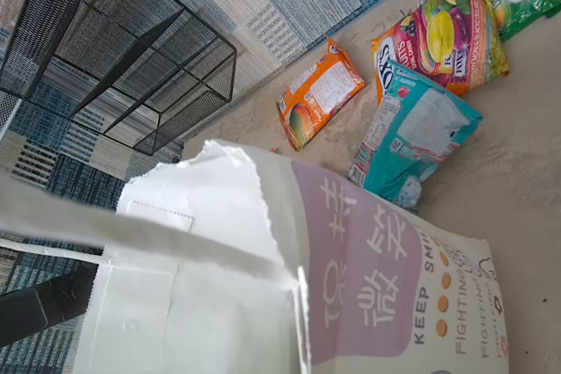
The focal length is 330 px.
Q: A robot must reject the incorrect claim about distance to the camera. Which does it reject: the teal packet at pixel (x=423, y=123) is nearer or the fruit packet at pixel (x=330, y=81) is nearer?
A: the fruit packet is nearer
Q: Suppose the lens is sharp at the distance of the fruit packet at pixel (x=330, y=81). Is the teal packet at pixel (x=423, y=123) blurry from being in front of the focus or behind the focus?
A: in front of the focus
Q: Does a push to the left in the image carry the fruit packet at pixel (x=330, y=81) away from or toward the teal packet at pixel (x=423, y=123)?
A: away from
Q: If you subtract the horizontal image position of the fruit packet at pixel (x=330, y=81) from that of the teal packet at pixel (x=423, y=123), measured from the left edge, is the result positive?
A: yes
